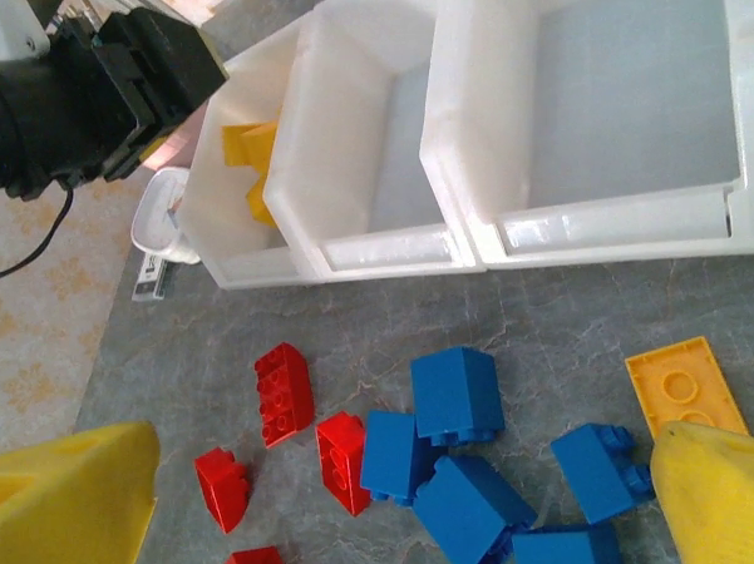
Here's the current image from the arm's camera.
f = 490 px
Which side of the image centre has room free of the flat yellow lego at (x=686, y=391), right or left? Answer in JSON. -> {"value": "left"}
If the flat yellow lego at (x=686, y=391) were moved to the opposite side of the gripper, would it then be to the right of the gripper from the camera's view? Answer in JSON. -> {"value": "no"}
